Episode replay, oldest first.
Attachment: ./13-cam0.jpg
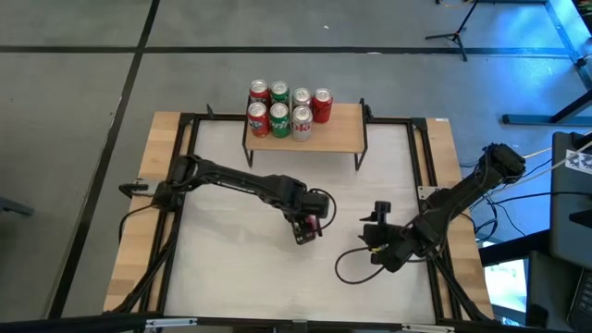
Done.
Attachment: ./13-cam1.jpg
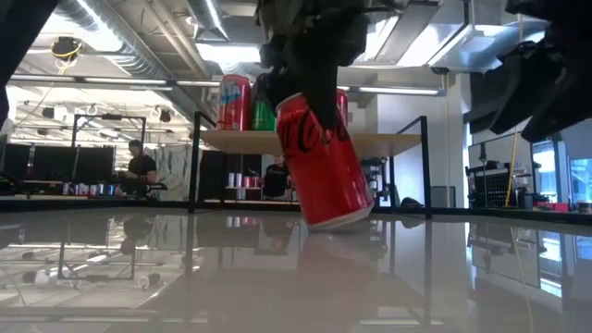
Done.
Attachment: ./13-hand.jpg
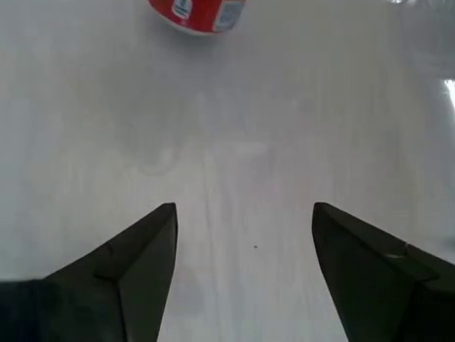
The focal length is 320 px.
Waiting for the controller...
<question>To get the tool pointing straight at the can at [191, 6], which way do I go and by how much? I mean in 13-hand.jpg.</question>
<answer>1.1 inches to the left, then 3.1 inches up</answer>
